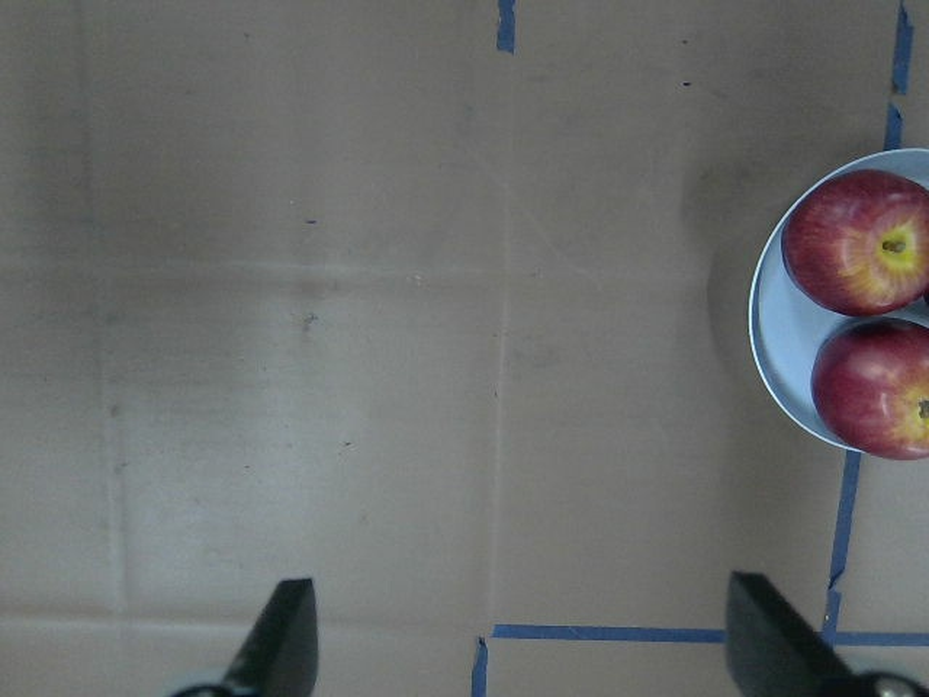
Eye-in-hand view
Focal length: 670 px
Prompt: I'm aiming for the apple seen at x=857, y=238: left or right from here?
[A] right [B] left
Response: A

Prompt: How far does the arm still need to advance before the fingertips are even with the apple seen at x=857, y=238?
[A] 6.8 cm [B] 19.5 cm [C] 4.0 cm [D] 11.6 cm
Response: B

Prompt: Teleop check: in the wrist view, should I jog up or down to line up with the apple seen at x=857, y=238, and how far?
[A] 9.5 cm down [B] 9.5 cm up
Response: B

